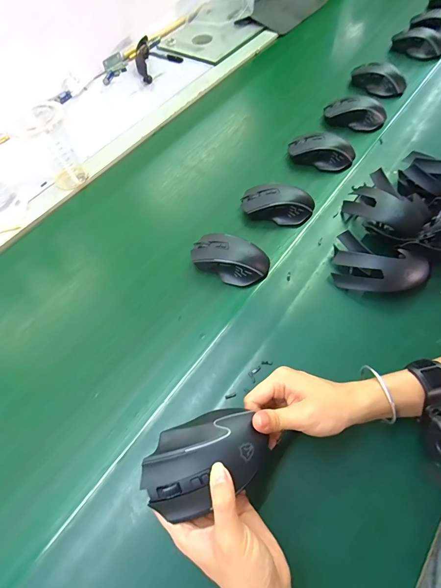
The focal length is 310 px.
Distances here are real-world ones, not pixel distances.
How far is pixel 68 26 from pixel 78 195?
1.415ft

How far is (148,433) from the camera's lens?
1.199ft

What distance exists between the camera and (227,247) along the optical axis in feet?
1.479

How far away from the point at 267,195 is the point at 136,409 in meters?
0.369

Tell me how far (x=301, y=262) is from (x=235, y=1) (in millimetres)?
844

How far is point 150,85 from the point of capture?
77.3 cm

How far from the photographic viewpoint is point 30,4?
65.3cm

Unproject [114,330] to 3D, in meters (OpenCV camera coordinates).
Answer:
(-0.151, 0.053, 0.446)

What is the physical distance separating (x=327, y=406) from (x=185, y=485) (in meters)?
0.144

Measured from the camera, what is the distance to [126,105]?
0.737 m

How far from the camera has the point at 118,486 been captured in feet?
1.120

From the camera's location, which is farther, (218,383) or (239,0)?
(239,0)

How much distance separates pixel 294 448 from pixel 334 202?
37.8 cm

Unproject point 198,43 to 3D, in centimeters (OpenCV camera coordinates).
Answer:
(-6.1, -68.1, 85.0)

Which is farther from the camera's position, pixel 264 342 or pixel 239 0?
pixel 239 0

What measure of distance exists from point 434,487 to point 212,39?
3.478 ft

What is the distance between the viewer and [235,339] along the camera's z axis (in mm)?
419

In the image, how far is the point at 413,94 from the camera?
0.673m

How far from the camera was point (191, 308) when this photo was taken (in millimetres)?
450

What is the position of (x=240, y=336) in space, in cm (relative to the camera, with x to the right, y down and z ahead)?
(2.7, 5.7, 42.1)

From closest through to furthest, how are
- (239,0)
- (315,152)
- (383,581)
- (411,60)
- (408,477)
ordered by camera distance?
(383,581) → (408,477) → (315,152) → (411,60) → (239,0)

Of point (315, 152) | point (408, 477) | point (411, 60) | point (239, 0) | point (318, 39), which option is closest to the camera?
point (408, 477)

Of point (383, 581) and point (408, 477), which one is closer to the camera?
point (383, 581)
